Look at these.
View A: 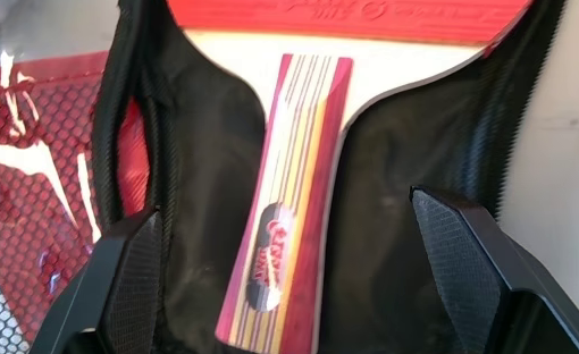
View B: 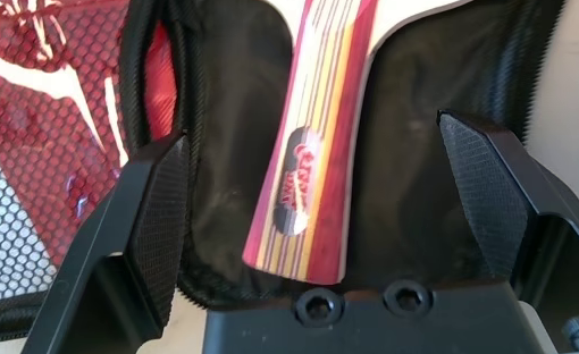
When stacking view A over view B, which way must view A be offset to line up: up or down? Up
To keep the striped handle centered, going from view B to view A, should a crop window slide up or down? Down
